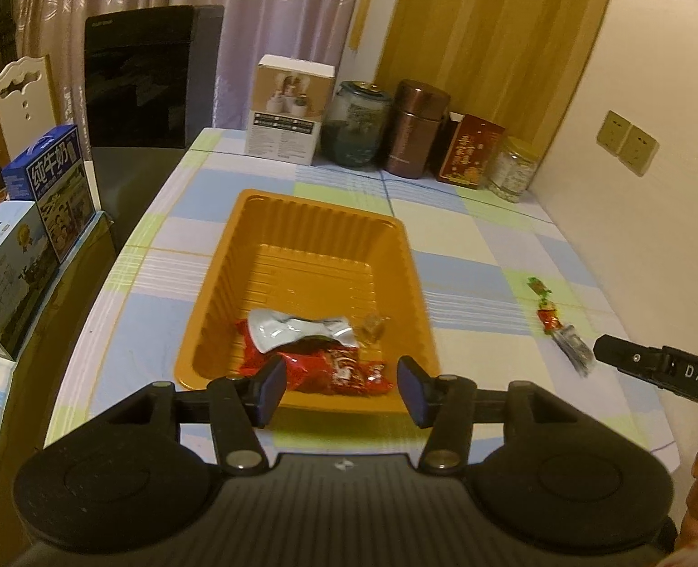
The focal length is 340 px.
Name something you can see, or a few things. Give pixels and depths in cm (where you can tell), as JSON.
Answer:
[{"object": "milk carton", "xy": [49, 175]}, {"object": "orange tray", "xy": [244, 229], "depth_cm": 37.6}]

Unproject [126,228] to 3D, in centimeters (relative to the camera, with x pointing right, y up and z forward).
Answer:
(-69.9, 17.1, 89.1)

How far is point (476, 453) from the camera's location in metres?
0.297

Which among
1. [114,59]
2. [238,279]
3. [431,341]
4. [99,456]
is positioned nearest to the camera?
[99,456]

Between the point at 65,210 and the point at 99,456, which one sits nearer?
the point at 99,456

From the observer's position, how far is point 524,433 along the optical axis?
6.5 centimetres

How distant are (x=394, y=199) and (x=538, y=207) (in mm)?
458

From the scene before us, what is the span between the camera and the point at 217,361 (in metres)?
0.277

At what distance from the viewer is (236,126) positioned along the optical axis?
1473 mm

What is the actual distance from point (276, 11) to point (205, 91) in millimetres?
702

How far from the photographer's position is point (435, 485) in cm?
5.3

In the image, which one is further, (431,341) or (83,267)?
(83,267)

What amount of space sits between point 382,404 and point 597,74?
0.894m

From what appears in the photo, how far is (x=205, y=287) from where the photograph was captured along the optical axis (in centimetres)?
28.1

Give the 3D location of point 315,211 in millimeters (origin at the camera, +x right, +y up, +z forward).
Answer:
(-42, 90, 418)

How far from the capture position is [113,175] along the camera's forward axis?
29.87 inches

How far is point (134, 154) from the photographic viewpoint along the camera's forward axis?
0.729 metres

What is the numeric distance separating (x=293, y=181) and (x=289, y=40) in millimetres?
1056
